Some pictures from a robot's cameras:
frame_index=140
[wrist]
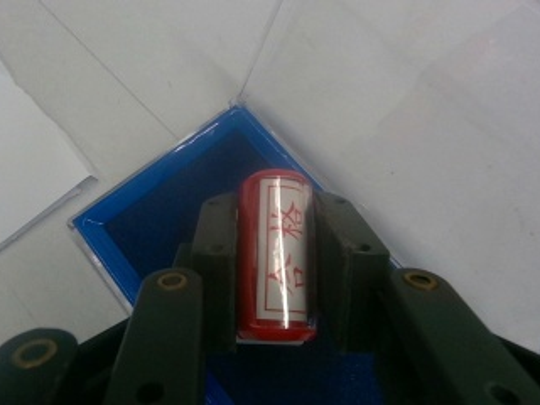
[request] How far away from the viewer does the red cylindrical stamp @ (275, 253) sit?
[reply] Approx. 8.9 cm
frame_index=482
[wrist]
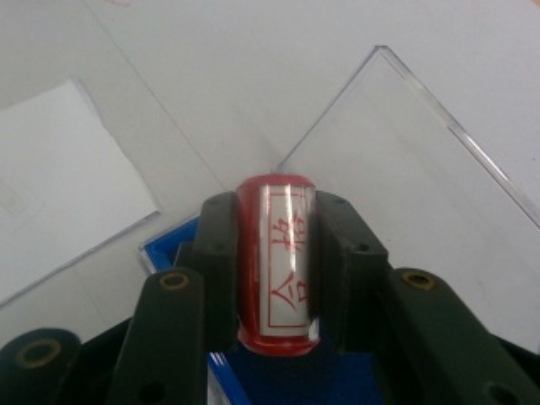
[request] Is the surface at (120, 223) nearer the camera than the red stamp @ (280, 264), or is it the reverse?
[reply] The red stamp @ (280, 264)
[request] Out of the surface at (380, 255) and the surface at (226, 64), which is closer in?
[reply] The surface at (380, 255)
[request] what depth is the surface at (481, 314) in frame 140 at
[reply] Approx. 15.3 cm
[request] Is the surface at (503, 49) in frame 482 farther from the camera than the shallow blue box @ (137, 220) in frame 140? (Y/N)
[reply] Y
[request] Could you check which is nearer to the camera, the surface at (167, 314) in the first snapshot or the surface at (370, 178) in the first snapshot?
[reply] The surface at (167, 314) in the first snapshot
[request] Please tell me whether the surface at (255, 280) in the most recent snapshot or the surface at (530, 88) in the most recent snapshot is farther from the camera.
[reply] The surface at (530, 88) in the most recent snapshot
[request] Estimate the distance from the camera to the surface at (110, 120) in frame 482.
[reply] Approx. 21.7 cm
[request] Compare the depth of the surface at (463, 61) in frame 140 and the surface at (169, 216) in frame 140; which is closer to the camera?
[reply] The surface at (169, 216) in frame 140
